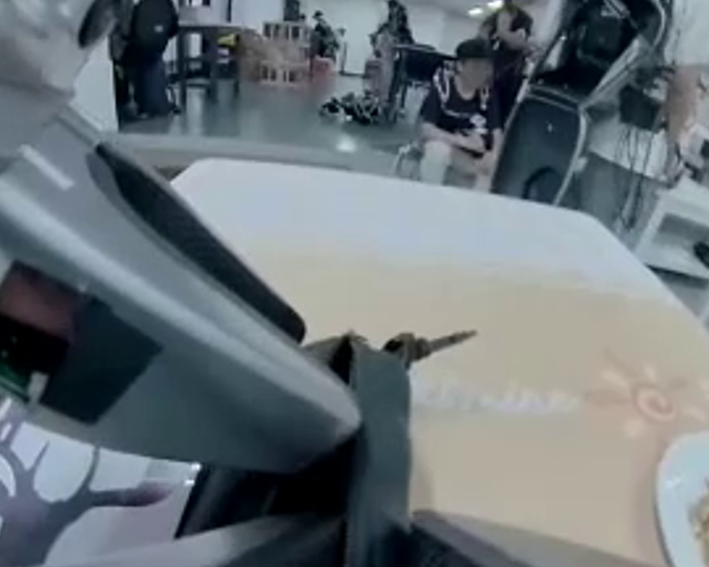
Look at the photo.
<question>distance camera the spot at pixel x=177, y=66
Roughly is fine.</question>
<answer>~315 cm.</answer>
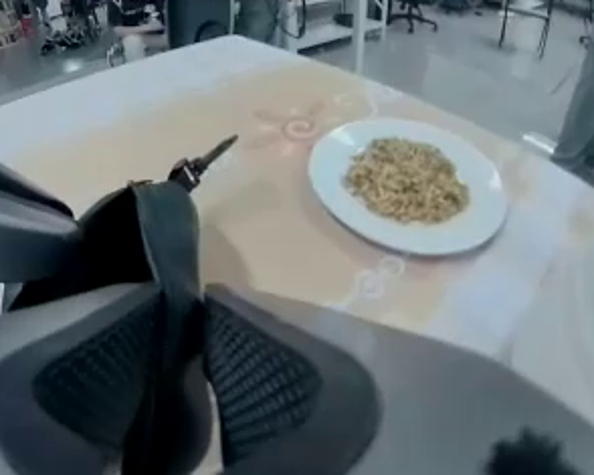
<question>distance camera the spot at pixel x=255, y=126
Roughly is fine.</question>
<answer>~29 cm.</answer>
